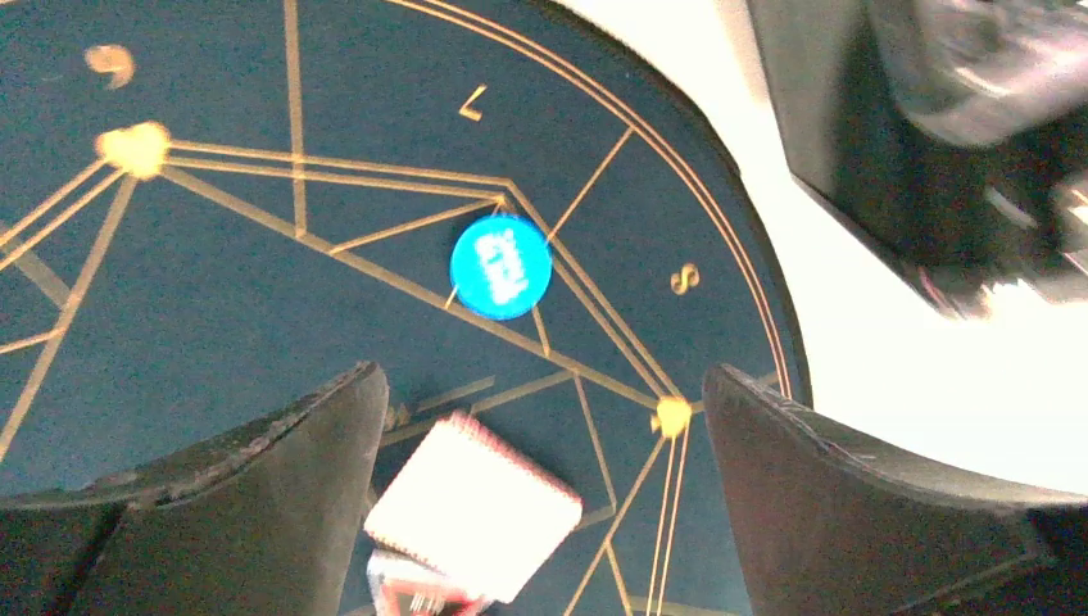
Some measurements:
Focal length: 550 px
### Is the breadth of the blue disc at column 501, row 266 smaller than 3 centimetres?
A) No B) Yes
A)

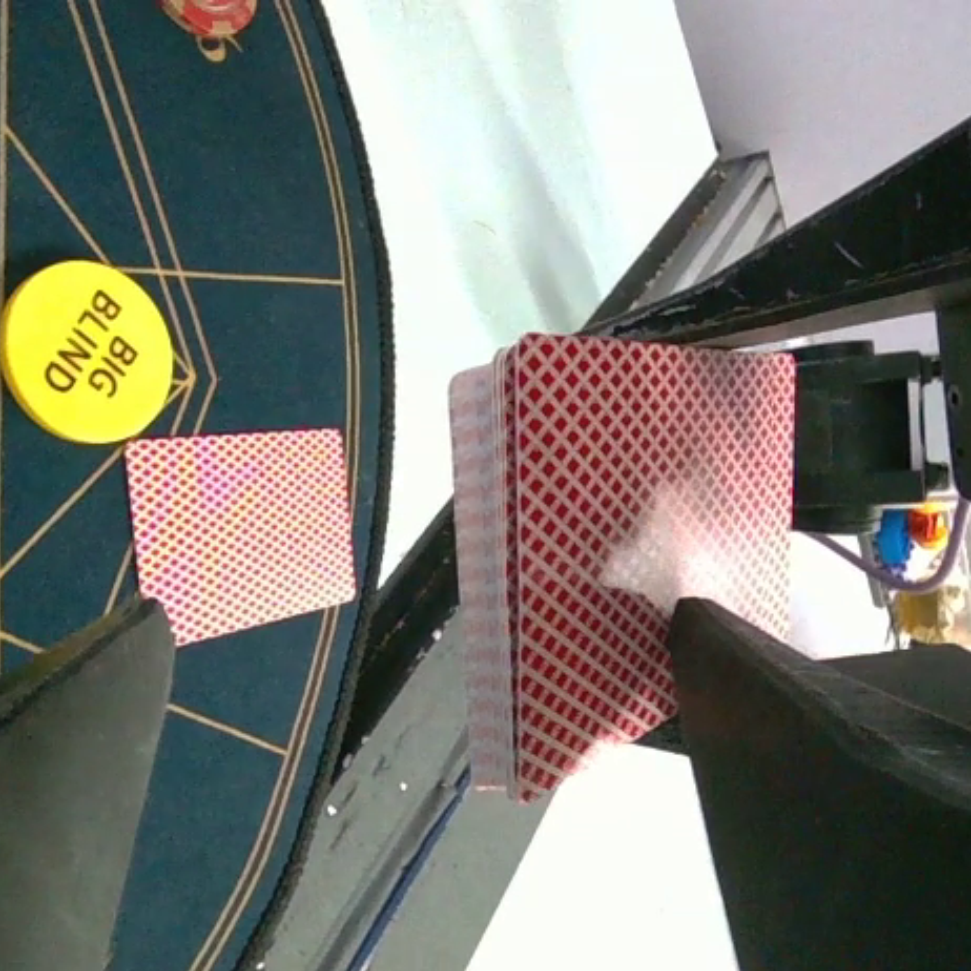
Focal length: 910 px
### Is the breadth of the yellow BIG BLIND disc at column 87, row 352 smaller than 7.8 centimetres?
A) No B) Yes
B)

